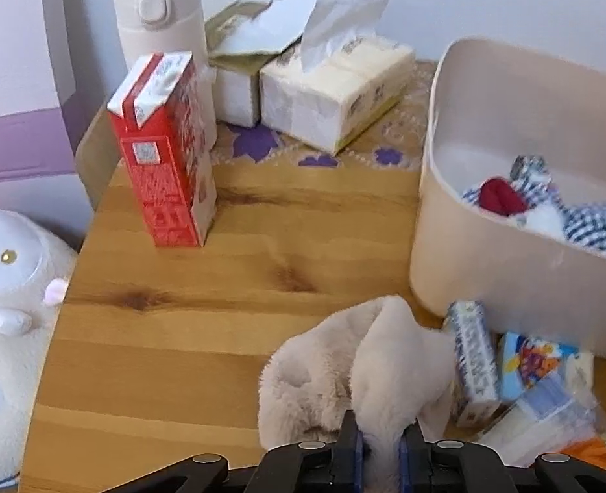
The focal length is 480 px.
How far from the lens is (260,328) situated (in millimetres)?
295

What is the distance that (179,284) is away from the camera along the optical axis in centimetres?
31.9

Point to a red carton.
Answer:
[164, 151]

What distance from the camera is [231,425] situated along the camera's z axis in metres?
0.257

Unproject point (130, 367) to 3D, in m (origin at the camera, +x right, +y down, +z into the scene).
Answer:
(-0.110, 0.072, 0.284)

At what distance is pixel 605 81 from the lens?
33.0 centimetres

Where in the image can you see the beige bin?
[519,265]

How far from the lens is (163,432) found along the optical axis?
0.257 meters

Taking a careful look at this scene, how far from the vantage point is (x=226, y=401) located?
26.7cm

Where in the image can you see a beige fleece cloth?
[375, 374]

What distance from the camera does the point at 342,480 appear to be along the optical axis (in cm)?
8.9

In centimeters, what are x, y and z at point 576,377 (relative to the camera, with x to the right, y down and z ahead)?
(15.8, 7.4, 24.2)

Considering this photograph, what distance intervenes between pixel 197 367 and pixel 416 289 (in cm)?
14.3

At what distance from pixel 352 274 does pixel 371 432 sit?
0.200m

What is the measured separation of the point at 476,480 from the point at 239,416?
20.3cm

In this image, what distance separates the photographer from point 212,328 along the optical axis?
298mm
